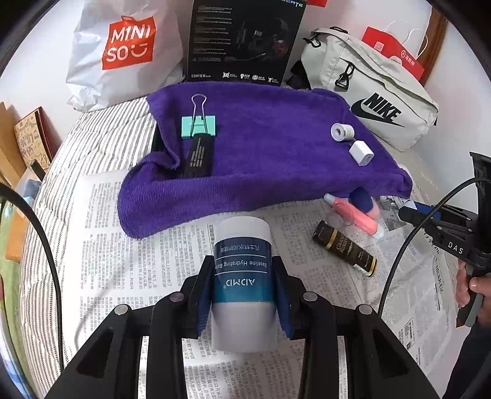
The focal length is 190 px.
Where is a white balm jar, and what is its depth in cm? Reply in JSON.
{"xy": [242, 276], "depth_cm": 8.7}
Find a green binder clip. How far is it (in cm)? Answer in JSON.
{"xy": [199, 126], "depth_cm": 20.5}
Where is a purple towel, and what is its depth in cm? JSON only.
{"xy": [276, 153], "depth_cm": 21.6}
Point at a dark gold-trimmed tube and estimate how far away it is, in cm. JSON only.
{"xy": [344, 250], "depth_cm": 15.7}
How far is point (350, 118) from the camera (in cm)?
28.0
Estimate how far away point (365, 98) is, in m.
0.28
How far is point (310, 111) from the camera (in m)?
0.29
